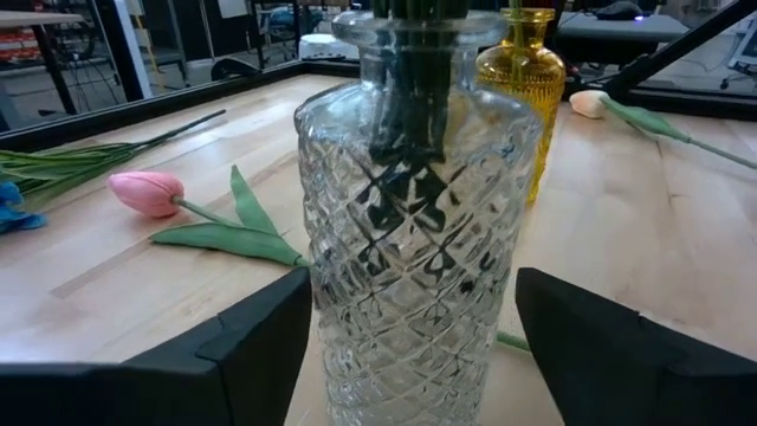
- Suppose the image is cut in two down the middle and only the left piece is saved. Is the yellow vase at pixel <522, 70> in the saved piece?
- no
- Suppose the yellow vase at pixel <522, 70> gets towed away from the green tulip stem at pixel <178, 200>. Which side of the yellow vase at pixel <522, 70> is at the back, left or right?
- left
